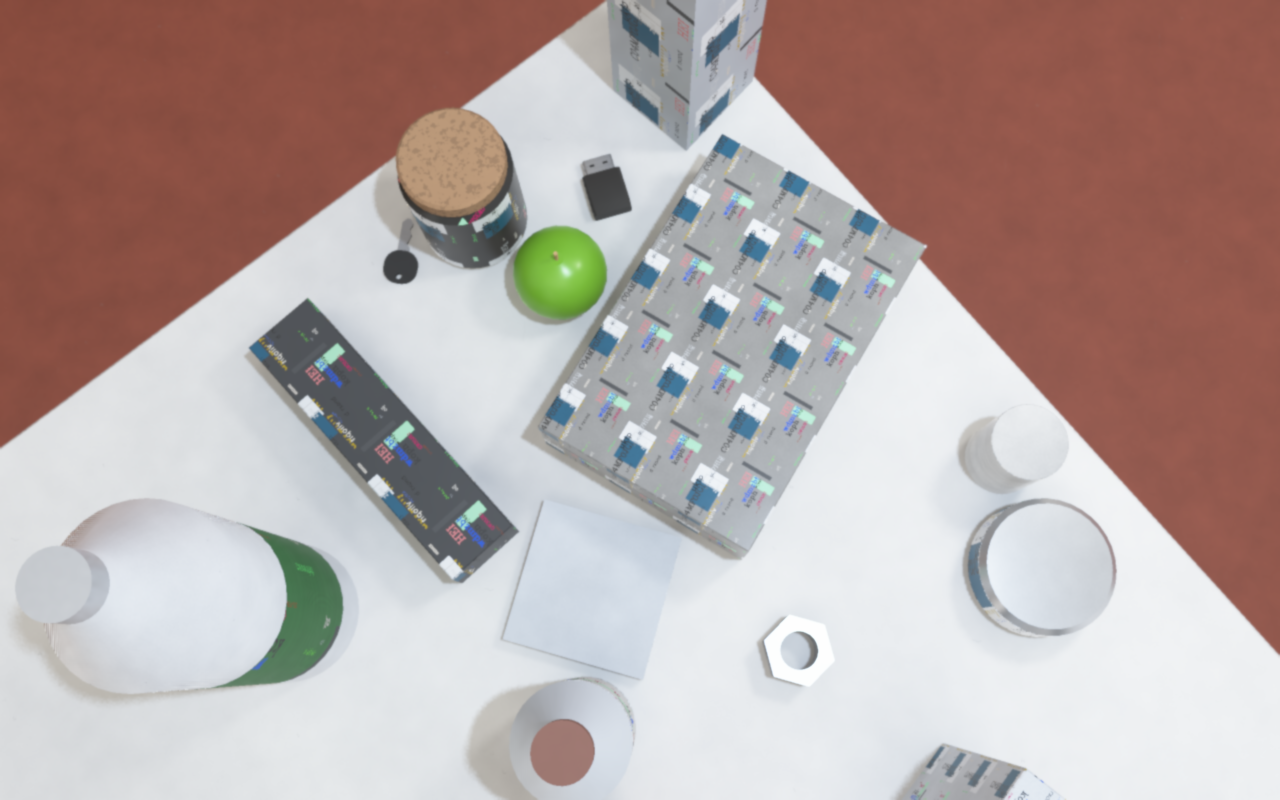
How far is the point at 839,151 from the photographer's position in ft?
5.66

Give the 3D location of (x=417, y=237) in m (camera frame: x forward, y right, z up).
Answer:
(0.822, -0.153, 0.112)

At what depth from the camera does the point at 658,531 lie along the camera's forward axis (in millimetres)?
768

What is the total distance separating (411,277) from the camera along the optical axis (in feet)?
2.67

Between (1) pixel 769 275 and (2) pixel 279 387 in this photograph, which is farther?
(2) pixel 279 387

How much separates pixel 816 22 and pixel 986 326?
51.8 centimetres

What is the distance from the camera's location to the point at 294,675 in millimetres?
708

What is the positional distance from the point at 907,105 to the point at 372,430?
3.995ft

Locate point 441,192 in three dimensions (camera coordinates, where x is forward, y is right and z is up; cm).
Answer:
(71.3, -11.9, 12.4)

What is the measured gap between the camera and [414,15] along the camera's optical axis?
1778mm

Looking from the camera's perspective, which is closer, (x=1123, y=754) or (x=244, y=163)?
(x=1123, y=754)

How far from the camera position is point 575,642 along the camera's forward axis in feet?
2.47

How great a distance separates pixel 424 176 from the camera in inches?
28.17

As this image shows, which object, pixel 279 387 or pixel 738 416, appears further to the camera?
pixel 279 387

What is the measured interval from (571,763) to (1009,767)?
0.22 m

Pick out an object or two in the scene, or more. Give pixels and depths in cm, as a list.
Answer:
- plug (605, 188): 81.7 cm
- box (384, 441): 75.2 cm

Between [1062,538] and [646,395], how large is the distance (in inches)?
10.72

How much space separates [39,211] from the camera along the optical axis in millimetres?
1720
